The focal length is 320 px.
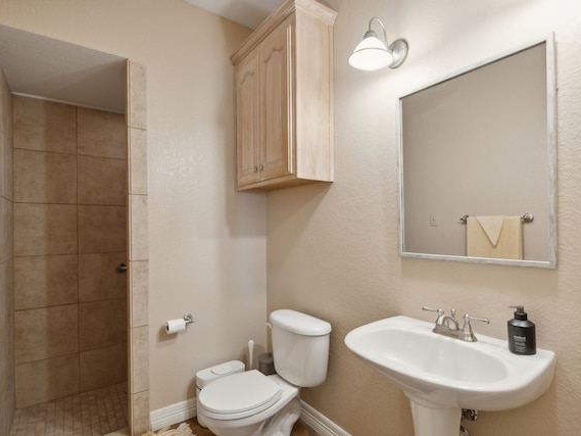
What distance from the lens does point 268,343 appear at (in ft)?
7.97

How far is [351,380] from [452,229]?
99 centimetres

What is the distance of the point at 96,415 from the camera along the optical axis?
2.21 m

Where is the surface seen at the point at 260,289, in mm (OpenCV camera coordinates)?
(-219, 535, 2425)

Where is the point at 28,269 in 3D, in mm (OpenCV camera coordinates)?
(-1863, 363, 2339)

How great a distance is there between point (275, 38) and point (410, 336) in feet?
5.51

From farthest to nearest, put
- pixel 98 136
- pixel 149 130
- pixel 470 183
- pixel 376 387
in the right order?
pixel 98 136
pixel 149 130
pixel 376 387
pixel 470 183

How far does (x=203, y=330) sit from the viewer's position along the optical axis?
218 cm

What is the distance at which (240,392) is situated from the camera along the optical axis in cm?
166

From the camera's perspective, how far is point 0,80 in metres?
1.89

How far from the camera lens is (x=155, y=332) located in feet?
6.53

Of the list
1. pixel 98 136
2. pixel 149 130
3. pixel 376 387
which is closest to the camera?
pixel 376 387

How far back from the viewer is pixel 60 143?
2.47 metres

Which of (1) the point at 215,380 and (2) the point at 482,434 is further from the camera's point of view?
(1) the point at 215,380

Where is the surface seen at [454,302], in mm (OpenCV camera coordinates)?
(659, 339, 1280)

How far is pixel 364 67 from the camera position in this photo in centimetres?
143

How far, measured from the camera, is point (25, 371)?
91.6 inches

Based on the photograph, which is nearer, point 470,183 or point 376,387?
point 470,183

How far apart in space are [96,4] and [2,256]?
1525mm

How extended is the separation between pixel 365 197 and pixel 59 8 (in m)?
1.89

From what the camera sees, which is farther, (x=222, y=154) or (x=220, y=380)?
(x=222, y=154)

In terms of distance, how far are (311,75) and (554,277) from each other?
141 centimetres

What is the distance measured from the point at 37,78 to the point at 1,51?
301mm
